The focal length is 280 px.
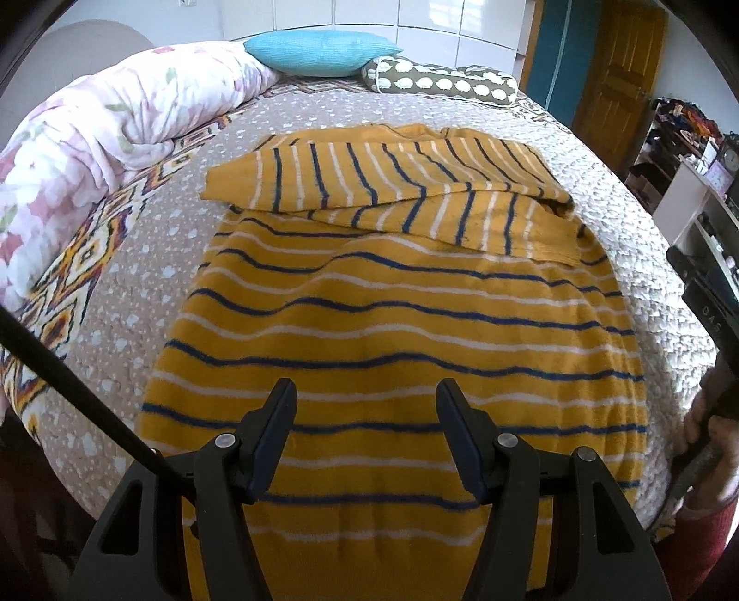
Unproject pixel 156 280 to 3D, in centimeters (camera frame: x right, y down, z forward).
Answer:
(-19.2, -2.7, 20.6)

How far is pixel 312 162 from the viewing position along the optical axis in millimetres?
266

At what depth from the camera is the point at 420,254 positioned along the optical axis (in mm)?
213

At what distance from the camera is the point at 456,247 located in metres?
0.218

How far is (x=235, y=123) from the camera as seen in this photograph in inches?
17.21

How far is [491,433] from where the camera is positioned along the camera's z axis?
7.7 centimetres

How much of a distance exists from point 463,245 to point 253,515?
0.227 meters

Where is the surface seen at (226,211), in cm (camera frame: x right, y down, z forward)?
(-14.3, -10.0, 25.0)

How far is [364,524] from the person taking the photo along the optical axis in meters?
0.109

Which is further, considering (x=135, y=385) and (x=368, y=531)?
(x=135, y=385)

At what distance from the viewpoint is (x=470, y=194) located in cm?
22.6

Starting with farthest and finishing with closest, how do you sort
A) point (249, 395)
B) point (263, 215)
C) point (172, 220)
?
point (172, 220) → point (263, 215) → point (249, 395)

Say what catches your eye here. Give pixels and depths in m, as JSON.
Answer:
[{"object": "striped garment", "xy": [393, 333], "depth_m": 0.166}, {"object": "bed", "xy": [153, 241], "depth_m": 0.236}]

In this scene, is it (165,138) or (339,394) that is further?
(165,138)

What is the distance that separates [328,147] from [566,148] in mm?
540

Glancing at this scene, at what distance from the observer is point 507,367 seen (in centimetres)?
15.9

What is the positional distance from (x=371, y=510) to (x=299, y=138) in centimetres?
42.5

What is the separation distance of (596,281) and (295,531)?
304mm
